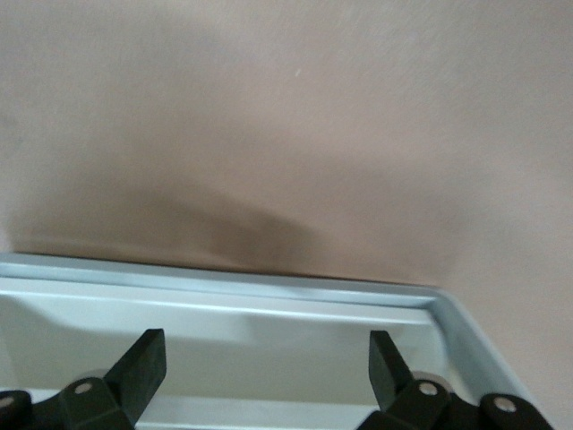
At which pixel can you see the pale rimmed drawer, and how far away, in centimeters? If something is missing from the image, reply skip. 269,288, 20.1 cm
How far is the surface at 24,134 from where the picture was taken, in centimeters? 17.3
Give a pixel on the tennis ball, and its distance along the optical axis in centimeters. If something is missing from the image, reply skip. skip
